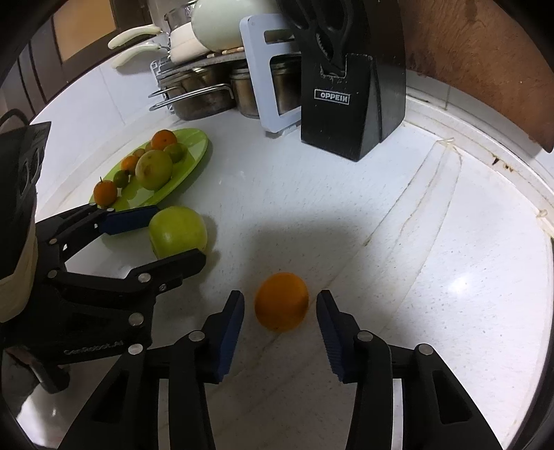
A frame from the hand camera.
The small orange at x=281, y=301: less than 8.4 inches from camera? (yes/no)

yes

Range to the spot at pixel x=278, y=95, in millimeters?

Somewhere near 219 millimeters.

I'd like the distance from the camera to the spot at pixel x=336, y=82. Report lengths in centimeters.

Its depth is about 16.4 centimeters.

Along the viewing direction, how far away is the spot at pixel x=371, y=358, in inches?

The depth is 2.4 inches.

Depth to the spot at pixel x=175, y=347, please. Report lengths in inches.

Depth: 2.5 inches.

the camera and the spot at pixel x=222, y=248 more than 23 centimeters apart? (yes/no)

no

